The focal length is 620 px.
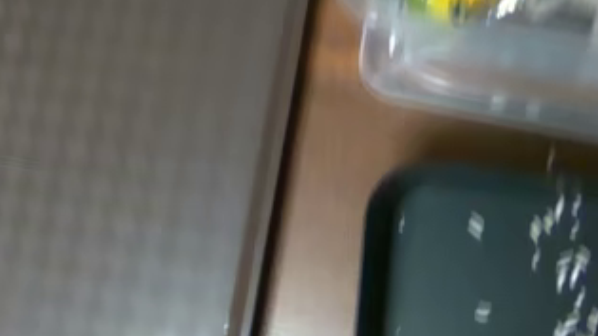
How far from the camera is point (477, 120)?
0.942 ft

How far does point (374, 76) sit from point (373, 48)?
0.01 metres

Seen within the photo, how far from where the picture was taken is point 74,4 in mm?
330

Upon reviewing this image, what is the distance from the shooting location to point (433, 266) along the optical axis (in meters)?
0.29

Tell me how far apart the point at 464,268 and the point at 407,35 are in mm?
109

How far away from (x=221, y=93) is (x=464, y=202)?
12.9 cm

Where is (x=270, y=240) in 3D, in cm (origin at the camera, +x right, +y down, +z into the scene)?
(-1.4, 3.5, 30.5)

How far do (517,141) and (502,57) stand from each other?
0.132 ft

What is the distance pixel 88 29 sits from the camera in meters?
0.33

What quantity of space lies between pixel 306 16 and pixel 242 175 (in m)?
0.09

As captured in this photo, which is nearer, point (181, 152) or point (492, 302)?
point (492, 302)

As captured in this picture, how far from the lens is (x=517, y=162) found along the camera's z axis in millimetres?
283

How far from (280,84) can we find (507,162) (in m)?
0.11

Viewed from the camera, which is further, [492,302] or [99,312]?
[99,312]

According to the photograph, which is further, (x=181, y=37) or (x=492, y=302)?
(x=181, y=37)

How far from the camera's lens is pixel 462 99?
11.30 inches

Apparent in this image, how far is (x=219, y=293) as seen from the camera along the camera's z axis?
0.31m

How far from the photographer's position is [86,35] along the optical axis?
1.077 ft

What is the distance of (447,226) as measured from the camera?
285mm

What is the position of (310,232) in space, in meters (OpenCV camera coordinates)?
(0.005, 0.031, 0.301)

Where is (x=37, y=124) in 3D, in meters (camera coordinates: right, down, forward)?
(-0.144, -0.024, 0.332)
